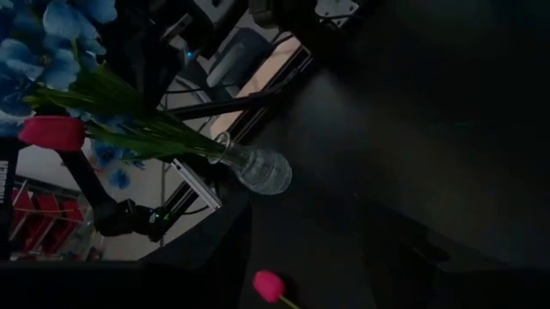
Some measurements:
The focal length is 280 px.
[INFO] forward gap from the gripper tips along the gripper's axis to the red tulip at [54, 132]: 0.142 m
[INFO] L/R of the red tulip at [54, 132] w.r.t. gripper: left
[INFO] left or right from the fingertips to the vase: left
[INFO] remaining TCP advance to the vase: 0.285 m
